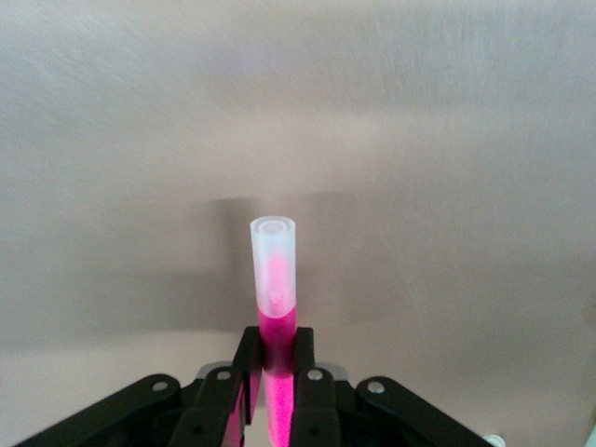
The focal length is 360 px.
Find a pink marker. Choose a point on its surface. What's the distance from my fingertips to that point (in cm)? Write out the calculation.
Where the fingertips would meet: at (277, 363), depth ≈ 16.4 cm
Pink marker: at (272, 232), depth ≈ 13.1 cm
Ahead = object depth − fingertip depth = 13.1 − 16.4 = -3.3 cm
Right of the fingertips ≈ 0.0 cm
Down from the fingertips ≈ -6.0 cm
Distance = √(ahead² + right² + down²) = √((-3.3)² + 0.0² + (-6.0)²) = 6.8 cm
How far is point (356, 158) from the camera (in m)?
0.155
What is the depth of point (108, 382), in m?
0.201
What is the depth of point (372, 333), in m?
0.198
